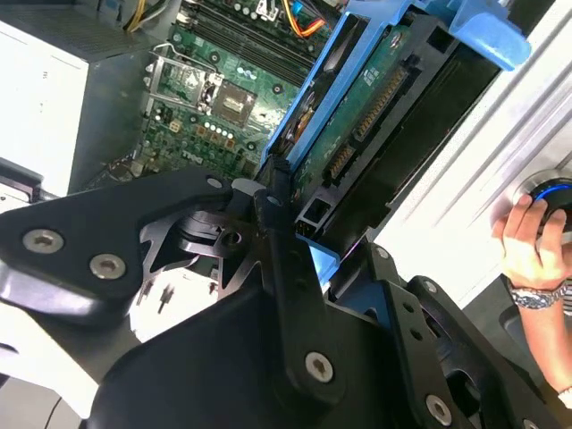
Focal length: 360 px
Query: What is the Euclidean distance between the spot at (313, 147) and the spot at (374, 262), in centimetres?
Result: 5.0 cm
Query: How much distance separates the camera from the spot at (220, 145), in centimetres?
Result: 43.1 cm
Query: between the spot at (546, 20) and the spot at (374, 262) which is further from camera
Result: The spot at (546, 20)
